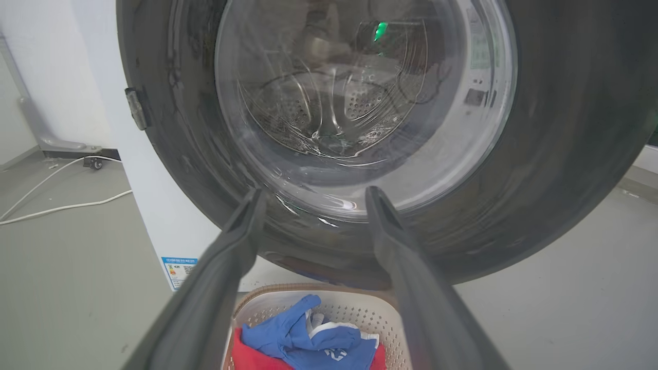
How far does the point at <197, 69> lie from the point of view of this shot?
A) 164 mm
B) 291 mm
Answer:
B
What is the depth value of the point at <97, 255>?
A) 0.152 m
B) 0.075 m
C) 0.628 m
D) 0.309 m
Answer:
C
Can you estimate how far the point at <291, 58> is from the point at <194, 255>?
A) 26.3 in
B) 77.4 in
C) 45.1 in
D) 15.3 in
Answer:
D
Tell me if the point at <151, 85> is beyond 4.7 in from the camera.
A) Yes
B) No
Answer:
A
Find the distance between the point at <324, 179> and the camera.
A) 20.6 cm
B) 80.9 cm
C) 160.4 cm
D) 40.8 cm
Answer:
D
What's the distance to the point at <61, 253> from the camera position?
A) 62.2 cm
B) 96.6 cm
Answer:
A
